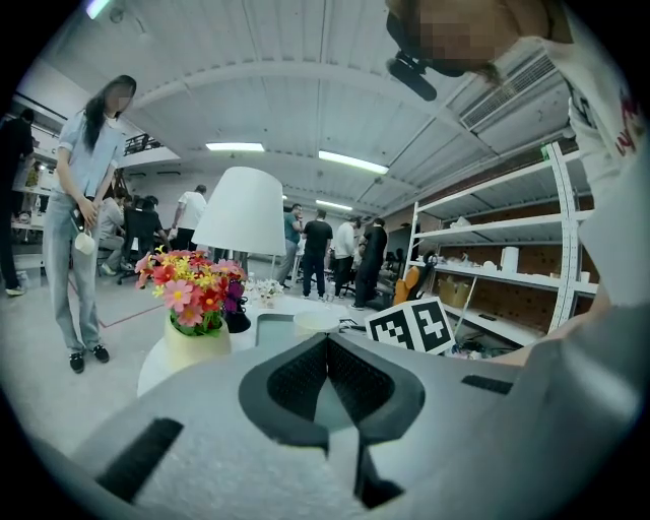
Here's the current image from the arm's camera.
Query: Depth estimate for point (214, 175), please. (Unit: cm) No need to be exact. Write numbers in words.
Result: Four hundred eighteen centimetres
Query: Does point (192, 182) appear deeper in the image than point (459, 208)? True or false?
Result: True
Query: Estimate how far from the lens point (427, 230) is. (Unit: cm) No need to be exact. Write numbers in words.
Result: Two hundred eighty centimetres
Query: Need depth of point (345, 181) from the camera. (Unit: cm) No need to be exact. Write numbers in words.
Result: Four hundred twelve centimetres
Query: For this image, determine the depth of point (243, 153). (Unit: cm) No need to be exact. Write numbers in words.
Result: Three hundred eleven centimetres
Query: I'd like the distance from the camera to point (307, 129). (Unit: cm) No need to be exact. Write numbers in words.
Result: Two hundred twenty-five centimetres
